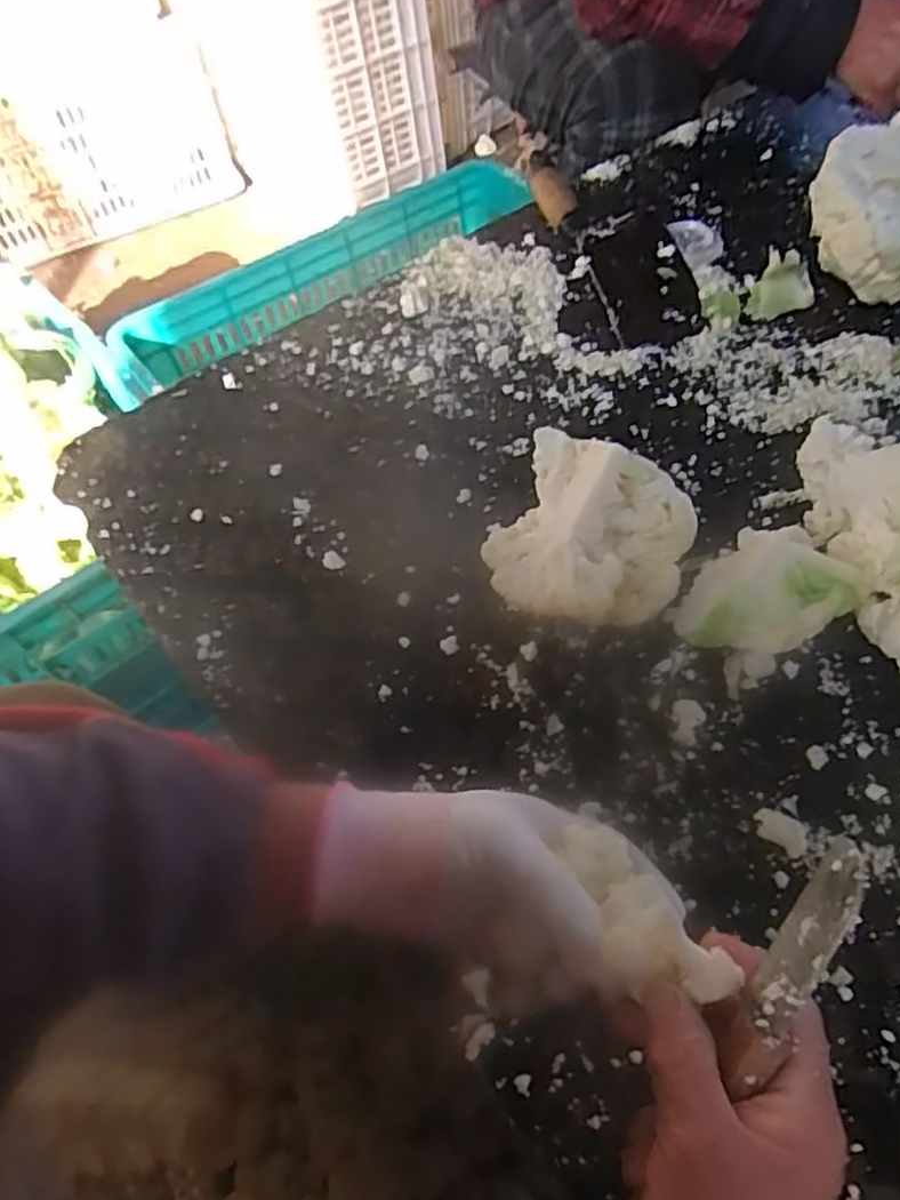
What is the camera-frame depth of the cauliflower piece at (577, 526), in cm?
45.7
